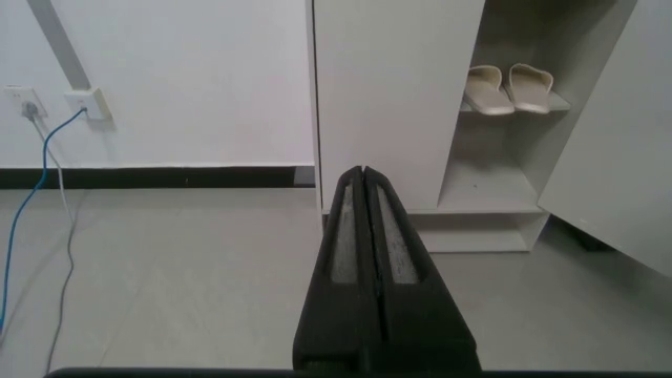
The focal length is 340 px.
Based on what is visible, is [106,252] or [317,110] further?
[106,252]

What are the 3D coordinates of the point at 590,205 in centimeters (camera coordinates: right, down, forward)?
(54.9, 2.5, 72.7)

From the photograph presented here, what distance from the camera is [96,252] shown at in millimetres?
949

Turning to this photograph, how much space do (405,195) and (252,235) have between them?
1.506 ft

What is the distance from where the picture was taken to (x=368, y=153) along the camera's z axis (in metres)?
0.714

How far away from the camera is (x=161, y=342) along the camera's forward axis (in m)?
0.762

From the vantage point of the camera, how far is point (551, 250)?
3.085 ft

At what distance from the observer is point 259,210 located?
1.059m

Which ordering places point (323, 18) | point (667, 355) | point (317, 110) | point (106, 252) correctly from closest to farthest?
point (323, 18) < point (317, 110) < point (667, 355) < point (106, 252)

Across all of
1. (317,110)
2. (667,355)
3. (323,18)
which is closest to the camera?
(323,18)

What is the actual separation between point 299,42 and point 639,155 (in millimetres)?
755

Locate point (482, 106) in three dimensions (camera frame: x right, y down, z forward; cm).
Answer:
(30.0, -17.6, 69.2)

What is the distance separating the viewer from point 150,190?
1.128 m

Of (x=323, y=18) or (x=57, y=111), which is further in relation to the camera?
(x=57, y=111)

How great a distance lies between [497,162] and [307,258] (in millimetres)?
594

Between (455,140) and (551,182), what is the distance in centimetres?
32.2

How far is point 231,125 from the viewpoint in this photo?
1000 millimetres

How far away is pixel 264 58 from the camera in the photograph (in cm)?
87.9

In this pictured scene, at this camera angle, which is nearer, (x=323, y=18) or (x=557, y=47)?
(x=323, y=18)

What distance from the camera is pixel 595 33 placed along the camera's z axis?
2.130 feet

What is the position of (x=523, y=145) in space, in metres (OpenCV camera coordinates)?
(0.511, -0.130, 0.922)

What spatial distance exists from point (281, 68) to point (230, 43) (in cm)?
13.8

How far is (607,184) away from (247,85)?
0.865 metres
